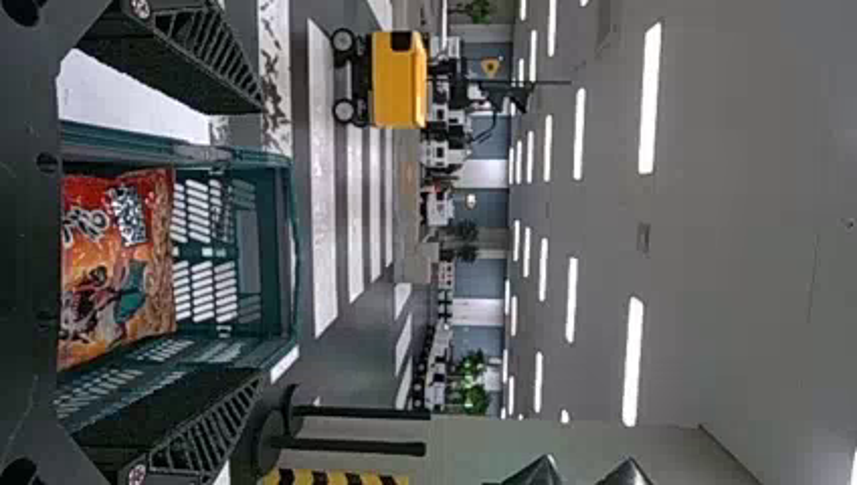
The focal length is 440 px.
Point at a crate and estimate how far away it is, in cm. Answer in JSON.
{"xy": [233, 209], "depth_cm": 46.4}
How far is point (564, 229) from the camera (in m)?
6.97
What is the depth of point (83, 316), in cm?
33.2
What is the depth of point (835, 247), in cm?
191.4
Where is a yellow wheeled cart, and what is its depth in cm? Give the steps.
Position in the image: (385, 55)
Opposite edges: (379, 33), (379, 126)
Apparent size = 126 - 33 = 93 px
Real size ≈ 70.4 cm
Distance = focal length · real size / apparent size = 440 · 70.4 / 93 = 333.1 cm
